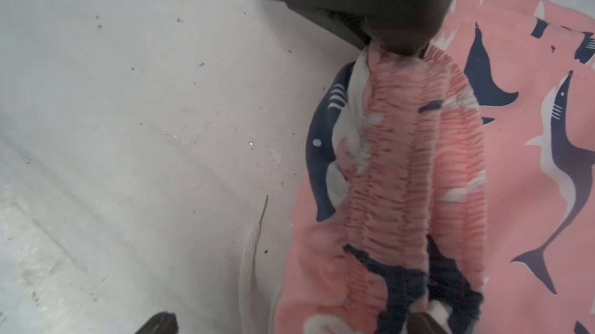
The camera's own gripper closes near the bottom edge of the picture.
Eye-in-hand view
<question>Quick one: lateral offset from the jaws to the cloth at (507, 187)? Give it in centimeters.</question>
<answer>right by 13.2 cm</answer>
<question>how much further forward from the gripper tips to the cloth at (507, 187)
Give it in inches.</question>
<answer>3.9 in</answer>
